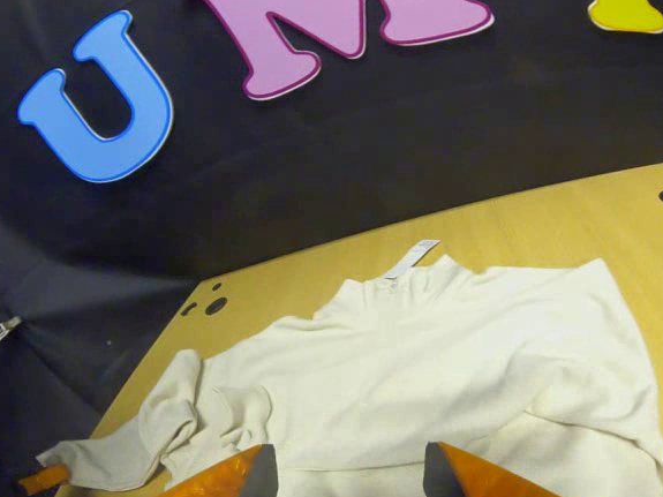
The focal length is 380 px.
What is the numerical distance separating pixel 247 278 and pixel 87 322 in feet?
1.443

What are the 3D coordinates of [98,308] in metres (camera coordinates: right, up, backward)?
(-0.578, -0.149, -0.779)

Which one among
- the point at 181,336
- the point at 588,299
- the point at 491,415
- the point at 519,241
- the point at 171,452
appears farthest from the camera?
the point at 181,336

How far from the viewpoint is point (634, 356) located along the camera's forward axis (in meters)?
0.230

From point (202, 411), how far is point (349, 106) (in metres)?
0.543

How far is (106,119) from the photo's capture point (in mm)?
540

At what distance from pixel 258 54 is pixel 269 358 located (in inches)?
19.60

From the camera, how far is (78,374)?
786 millimetres

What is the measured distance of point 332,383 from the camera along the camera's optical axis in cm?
39.8

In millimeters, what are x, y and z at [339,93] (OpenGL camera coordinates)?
(10, 262, -510)

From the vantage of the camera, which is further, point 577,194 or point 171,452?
point 577,194

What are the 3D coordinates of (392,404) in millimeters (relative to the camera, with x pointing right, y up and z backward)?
(60, -170, -328)

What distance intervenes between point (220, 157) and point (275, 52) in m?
0.227

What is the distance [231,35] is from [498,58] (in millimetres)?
379

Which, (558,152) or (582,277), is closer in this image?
(582,277)

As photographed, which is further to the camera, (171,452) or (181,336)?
(181,336)

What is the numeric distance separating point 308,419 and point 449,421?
15.9 centimetres

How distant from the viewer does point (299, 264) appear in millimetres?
765

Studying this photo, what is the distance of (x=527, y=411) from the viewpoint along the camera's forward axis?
10.03 inches

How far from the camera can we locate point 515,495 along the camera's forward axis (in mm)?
79

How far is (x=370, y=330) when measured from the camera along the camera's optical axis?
456mm

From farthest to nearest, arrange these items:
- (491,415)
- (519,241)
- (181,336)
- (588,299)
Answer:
1. (181,336)
2. (519,241)
3. (588,299)
4. (491,415)

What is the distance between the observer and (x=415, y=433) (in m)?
0.285
